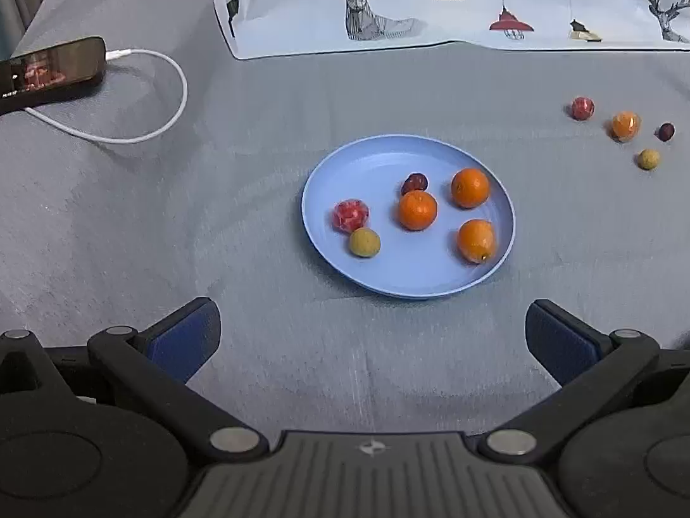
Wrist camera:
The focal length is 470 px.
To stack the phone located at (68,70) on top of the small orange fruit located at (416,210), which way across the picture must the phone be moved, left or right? right
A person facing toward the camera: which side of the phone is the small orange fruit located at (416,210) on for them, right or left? left
